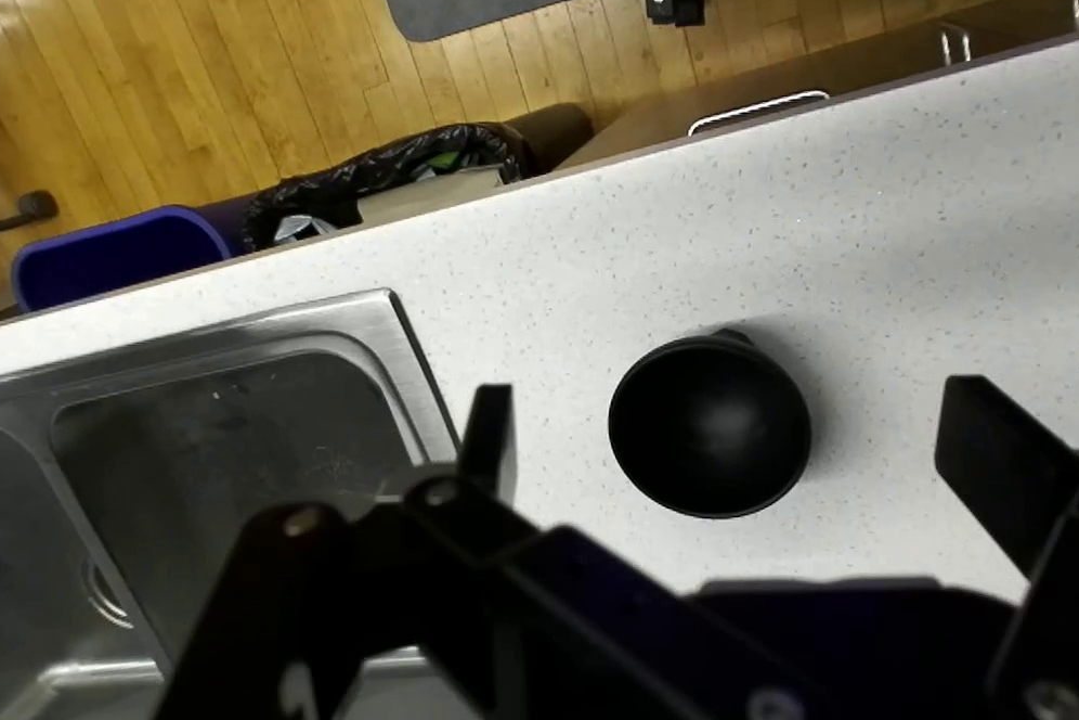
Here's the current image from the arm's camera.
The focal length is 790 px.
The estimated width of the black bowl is 12.4 centimetres.
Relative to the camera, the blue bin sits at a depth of 113.4 centimetres.
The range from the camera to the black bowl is 53.3 centimetres.
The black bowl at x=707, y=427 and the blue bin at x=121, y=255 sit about 96.7 centimetres from each other.
